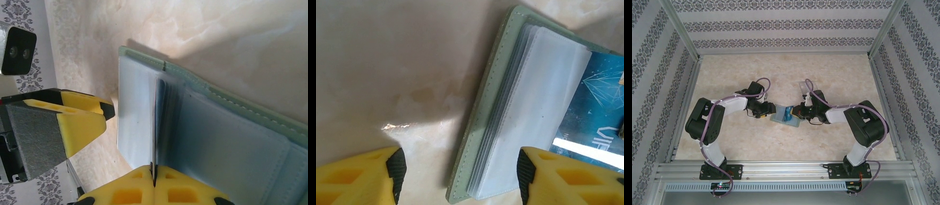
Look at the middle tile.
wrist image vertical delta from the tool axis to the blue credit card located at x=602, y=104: Up by 4 mm
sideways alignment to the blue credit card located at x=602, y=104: Right by 86 mm
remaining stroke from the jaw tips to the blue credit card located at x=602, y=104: 36 mm
